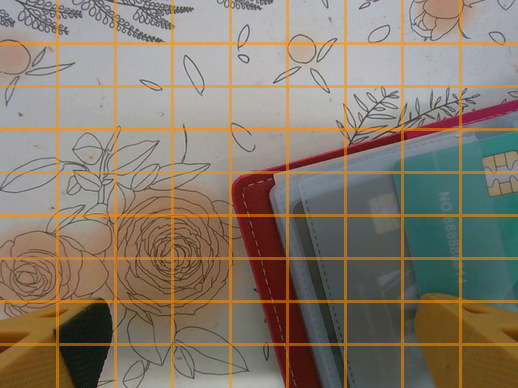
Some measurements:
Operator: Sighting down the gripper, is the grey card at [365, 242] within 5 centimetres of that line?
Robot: Yep.
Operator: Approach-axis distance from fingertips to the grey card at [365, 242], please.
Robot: About 0.6 centimetres.
